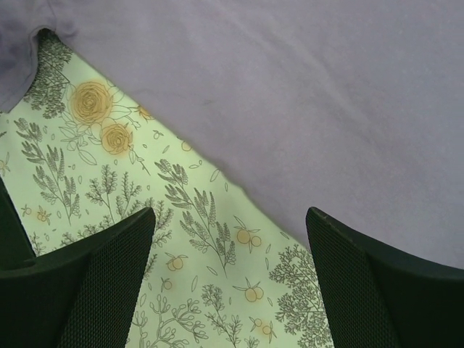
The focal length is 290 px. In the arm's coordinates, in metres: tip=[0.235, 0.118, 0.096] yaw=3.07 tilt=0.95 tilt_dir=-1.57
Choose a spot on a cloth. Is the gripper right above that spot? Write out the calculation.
Cloth: at (324, 104)
Going straight down, the gripper lands at: (241, 208)
Gap right in the image ≈ 0.067 m
Gap up in the image ≈ 0.083 m
Image right, in the arm's axes = (cos(yaw), sin(yaw)) = (cos(3.07), sin(3.07)) = (-0.997, 0.072)
Image up, in the arm's axes = (-sin(yaw), cos(yaw)) = (-0.072, -0.997)
Move = gap right × image right + gap up × image up = 0.067 × (-0.997, 0.072) + 0.083 × (-0.072, -0.997) = (-0.073, -0.078) m
Goal = tip + move = (0.235, 0.118) + (-0.073, -0.078) = (0.162, 0.040) m
Distance to move = √((-0.073)² + (-0.078)²) = 0.107 m
Lined up (within 0.02 m)? 0.107 ≥ 0.02, so no
